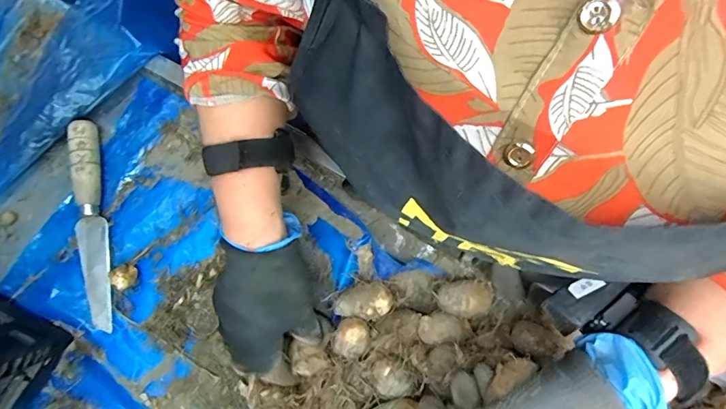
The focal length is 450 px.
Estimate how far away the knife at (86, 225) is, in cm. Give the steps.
Edge pixels: (79, 118), (102, 331)
Physical size across the line of sight ~ 20.8 cm
Size in pixels = sqrt((102 - 79)**2 + (331 - 118)**2) = 214 px
Depth = focal length * physical size / size in pixels = 450 * 20.8 / 214 = 43.7 cm
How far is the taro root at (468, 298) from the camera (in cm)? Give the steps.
Edge pixels: (436, 298), (493, 298)
Physical size across the line of sight ~ 5.3 cm
Size in pixels = 493 - 436 = 57 px
Depth = focal length * physical size / size in pixels = 450 * 5.3 / 57 = 41.8 cm
